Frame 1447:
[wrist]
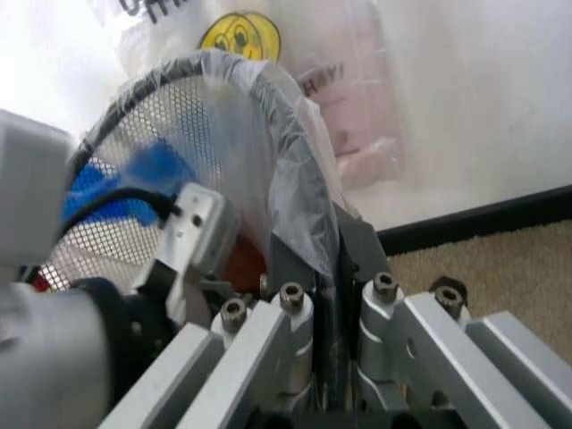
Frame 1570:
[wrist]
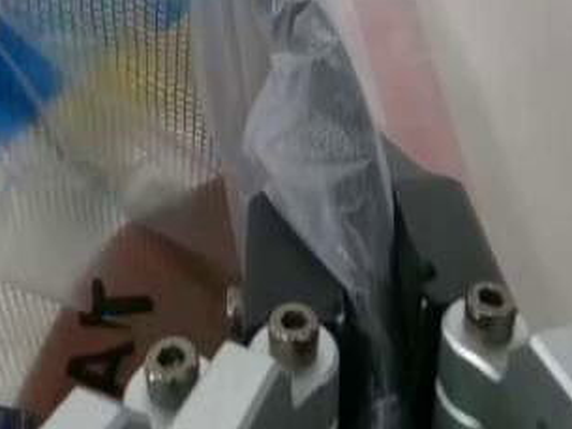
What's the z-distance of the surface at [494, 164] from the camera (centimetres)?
Maybe 38.5cm.
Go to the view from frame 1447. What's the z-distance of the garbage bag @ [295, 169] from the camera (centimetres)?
Somewhere near 10.3cm.
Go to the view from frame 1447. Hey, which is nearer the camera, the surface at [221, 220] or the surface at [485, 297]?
The surface at [221, 220] is the nearer one.
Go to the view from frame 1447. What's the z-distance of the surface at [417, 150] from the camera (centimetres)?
About 44.3cm from the camera.
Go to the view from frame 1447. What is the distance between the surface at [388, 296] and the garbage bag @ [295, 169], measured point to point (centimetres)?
Roughly 4.4cm in a straight line.
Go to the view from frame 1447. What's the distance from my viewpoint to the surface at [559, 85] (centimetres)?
About 37.0cm from the camera.
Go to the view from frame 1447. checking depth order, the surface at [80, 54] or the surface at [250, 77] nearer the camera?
The surface at [250, 77], I think.
